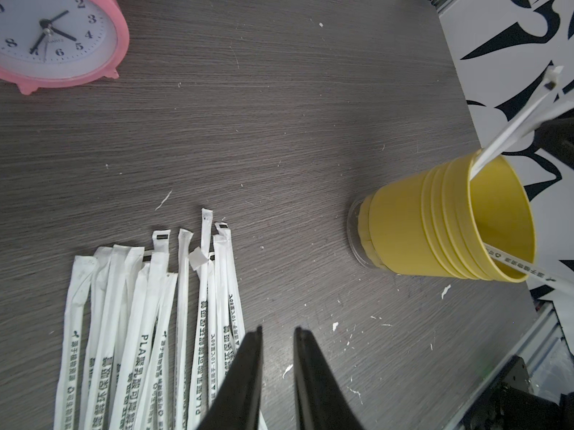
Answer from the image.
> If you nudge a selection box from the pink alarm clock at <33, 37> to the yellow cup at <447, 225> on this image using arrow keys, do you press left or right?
right
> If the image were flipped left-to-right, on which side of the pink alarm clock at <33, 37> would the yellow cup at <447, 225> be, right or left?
left
